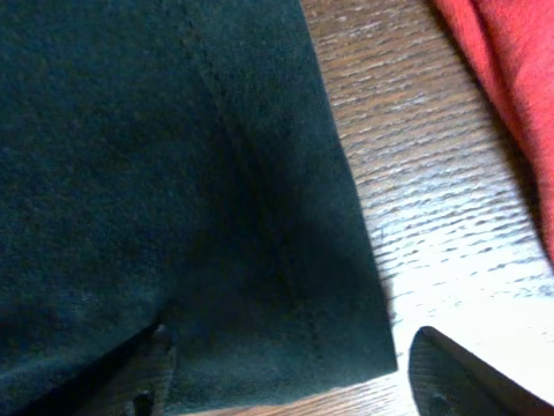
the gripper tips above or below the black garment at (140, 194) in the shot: below
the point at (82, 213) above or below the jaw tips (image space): above
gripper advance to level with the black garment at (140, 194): 1.0 centimeters
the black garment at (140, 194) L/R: left
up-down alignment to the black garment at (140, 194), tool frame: up: 3.7 centimeters
